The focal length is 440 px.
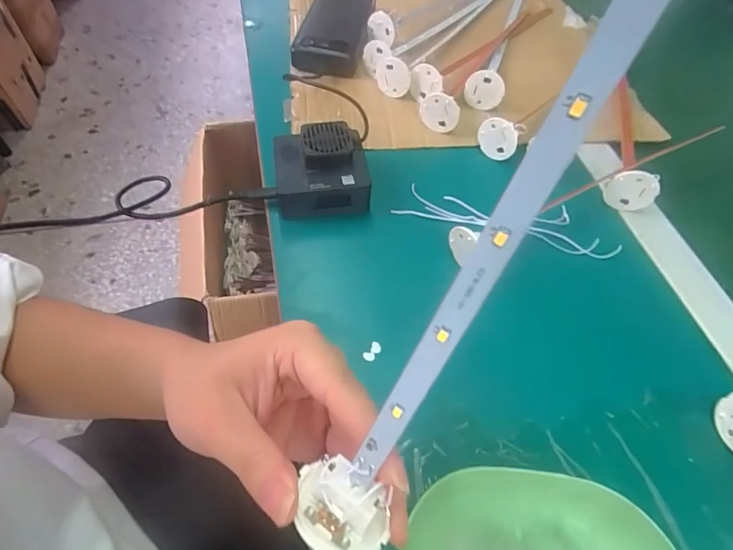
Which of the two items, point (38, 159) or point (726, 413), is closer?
point (726, 413)

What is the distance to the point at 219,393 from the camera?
19.1 cm

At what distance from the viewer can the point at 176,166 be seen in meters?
1.524

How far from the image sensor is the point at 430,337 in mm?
130

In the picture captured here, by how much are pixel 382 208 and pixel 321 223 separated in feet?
0.179

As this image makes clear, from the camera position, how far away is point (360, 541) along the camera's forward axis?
157mm

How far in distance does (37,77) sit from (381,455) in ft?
7.371

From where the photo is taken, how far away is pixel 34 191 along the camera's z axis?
138.7 centimetres

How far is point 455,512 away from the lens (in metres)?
0.245

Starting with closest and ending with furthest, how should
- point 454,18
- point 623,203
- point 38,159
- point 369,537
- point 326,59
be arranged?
point 369,537
point 623,203
point 326,59
point 454,18
point 38,159

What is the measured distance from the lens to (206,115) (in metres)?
1.719

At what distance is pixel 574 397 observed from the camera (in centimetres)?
29.5

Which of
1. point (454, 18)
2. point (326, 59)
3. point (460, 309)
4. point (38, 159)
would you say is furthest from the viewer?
point (38, 159)

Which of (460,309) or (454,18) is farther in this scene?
(454,18)

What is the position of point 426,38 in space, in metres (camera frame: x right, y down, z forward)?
(0.071, -0.288, 0.534)

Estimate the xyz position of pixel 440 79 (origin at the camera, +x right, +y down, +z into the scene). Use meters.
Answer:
(0.072, -0.195, 0.440)

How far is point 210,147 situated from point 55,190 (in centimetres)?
67.4

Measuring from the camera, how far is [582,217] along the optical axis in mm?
386

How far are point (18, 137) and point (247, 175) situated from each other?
103.2cm

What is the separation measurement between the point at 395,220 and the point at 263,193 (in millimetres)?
116

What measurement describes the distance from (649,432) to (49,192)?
1.705 metres

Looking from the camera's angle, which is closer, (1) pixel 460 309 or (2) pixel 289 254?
(1) pixel 460 309

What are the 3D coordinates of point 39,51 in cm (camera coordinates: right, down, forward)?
(-146.9, -100.5, 187.6)
